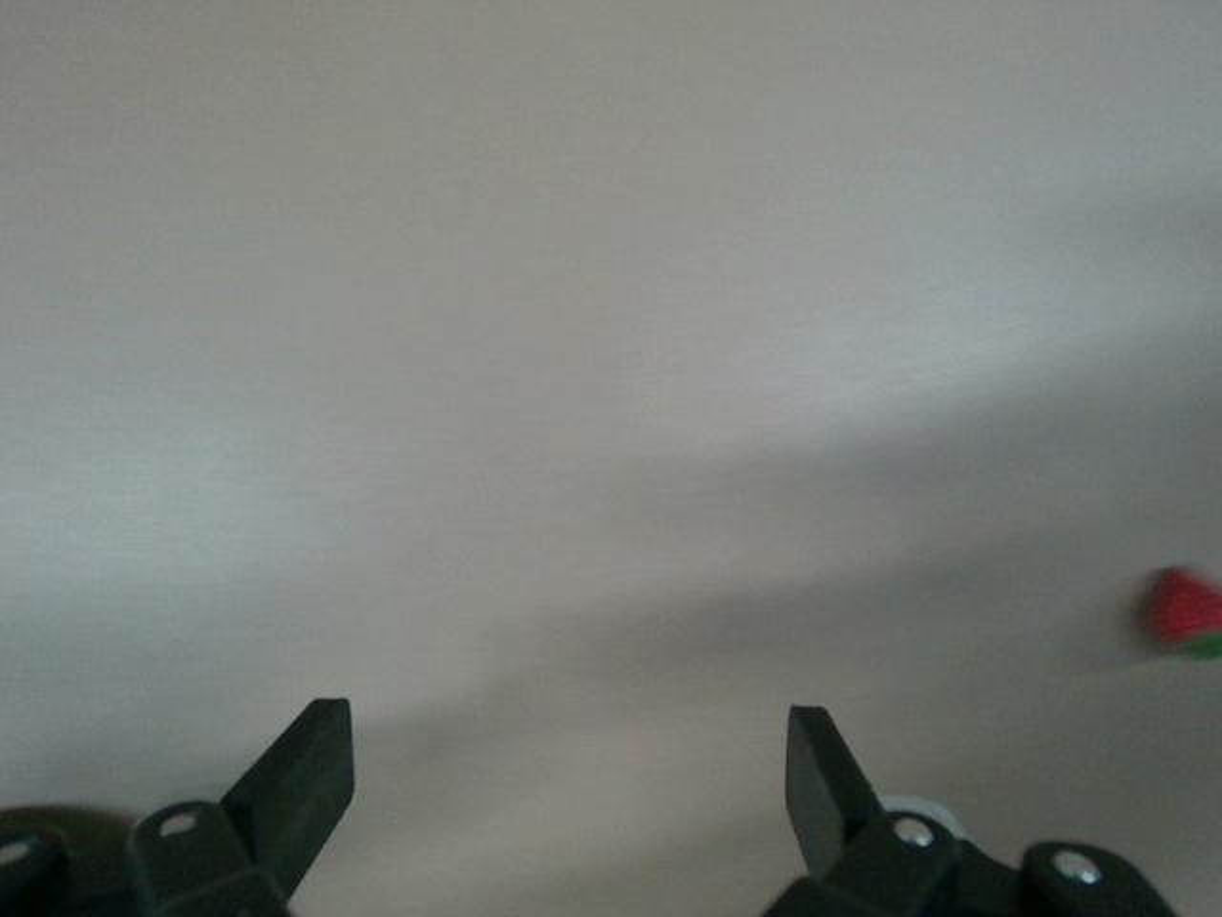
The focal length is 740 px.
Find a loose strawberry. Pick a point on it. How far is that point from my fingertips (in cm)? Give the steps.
Where the fingertips would meet: pixel (570, 746), depth ≈ 16.4 cm
Loose strawberry: pixel (1180, 608), depth ≈ 30.5 cm
Ahead = object depth - fingertip depth = 30.5 - 16.4 = 14.1 cm
Right of the fingertips ≈ 24.5 cm
Down from the fingertips ≈ -0.3 cm
Distance = √(ahead² + right² + down²) = √(14.1² + 24.5² + (-0.3)²) = 28.3 cm
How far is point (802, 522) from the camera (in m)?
0.294
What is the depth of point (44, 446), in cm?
26.4
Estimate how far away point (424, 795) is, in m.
0.274
